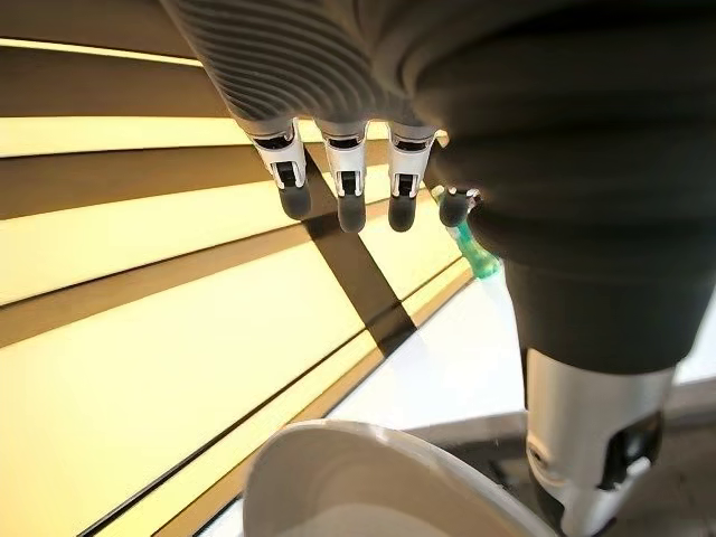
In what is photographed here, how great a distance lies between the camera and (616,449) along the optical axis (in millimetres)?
74

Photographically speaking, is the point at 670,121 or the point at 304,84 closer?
the point at 670,121

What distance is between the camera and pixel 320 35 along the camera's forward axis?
0.064 m

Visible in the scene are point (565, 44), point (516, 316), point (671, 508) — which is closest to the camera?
point (565, 44)

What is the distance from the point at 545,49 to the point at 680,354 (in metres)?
0.055

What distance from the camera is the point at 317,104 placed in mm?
86

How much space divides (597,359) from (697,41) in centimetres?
4.8

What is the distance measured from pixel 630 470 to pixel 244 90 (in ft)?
0.401

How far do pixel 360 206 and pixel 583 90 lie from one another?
0.138 m

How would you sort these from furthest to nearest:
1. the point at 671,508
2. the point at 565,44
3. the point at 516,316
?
the point at 671,508, the point at 516,316, the point at 565,44

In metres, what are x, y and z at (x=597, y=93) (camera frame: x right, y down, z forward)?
(0.030, -0.025, 0.045)

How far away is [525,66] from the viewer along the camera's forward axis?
0.046 metres

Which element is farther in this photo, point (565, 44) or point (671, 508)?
point (671, 508)

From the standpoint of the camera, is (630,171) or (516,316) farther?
(516,316)

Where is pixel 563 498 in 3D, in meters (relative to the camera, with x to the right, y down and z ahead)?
(0.049, 0.051, 0.087)

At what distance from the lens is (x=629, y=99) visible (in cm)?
4.4

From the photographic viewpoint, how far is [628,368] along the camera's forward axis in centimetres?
6.3

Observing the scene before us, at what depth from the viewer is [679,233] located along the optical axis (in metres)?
0.050

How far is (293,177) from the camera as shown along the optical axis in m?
0.151

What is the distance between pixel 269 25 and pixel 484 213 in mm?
52

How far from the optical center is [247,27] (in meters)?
0.065

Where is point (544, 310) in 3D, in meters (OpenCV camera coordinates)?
(0.033, 0.004, 0.066)

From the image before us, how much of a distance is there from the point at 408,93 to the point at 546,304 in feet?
0.150
